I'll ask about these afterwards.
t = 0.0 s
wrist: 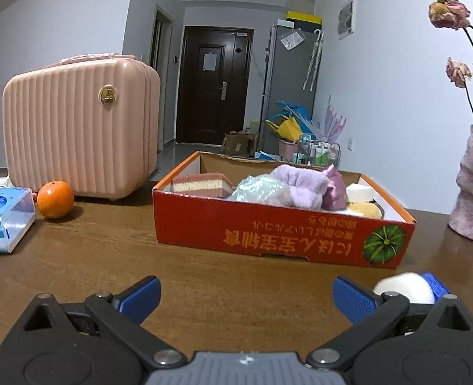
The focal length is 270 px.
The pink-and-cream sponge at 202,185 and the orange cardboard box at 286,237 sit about 12.6 cm from each other.
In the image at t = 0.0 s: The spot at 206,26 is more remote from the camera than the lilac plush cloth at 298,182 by 367.3 cm.
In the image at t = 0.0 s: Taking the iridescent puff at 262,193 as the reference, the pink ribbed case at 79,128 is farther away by 6.5 cm.
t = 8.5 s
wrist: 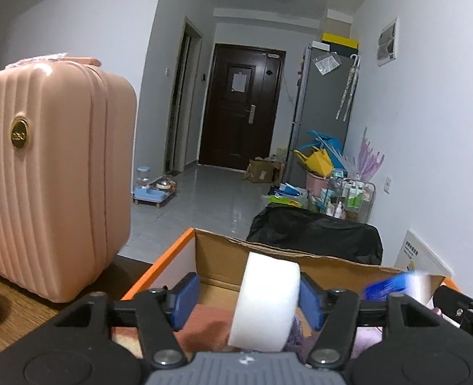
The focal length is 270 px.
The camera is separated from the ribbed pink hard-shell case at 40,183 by 17.2 cm.
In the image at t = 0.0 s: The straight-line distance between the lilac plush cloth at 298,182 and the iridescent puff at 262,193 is 6.1 cm.
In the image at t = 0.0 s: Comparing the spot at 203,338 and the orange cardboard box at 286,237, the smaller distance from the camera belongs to the spot at 203,338.
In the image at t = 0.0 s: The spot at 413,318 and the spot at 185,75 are 484.3 cm apart.
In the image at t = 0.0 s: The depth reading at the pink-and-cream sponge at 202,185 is 34.8 cm.
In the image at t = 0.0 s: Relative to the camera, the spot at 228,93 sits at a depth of 445.7 cm.
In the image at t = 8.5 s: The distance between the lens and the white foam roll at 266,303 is 11.8 cm.
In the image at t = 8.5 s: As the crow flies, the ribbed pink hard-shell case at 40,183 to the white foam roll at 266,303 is 18.6 cm.
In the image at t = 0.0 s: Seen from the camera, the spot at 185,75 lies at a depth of 434.4 cm.
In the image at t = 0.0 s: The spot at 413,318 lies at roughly 7.5 cm from the camera.
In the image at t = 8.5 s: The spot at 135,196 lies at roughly 252.1 cm from the camera.
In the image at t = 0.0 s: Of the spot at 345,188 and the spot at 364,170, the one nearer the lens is the spot at 345,188.
